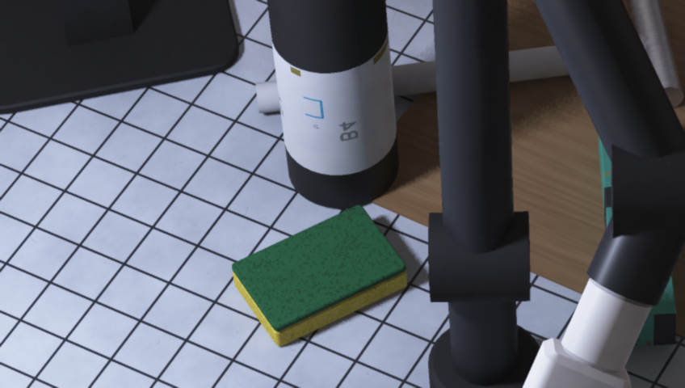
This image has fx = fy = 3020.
please estimate depth for the sponge at <319, 275>
In m, please. Tell me briefly.
Answer: The sponge at <319, 275> sits 2.29 metres from the camera.
please estimate depth for the point at <21, 283>
In m, please. Tell me briefly.
Answer: The point at <21, 283> sits 2.33 metres from the camera.
please estimate depth for the point at <61, 56>
In m, please. Tell me briefly.
Answer: The point at <61, 56> sits 2.47 metres from the camera.
please estimate depth for the point at <682, 272>
In m, please. Tell me briefly.
Answer: The point at <682, 272> sits 2.29 metres from the camera.
please estimate depth for the point at <555, 76>
In m, please. Tell me briefly.
Answer: The point at <555, 76> sits 2.43 metres from the camera.
please estimate depth for the point at <496, 135>
In m, please. Tell me briefly.
Answer: The point at <496, 135> sits 2.04 metres from the camera.
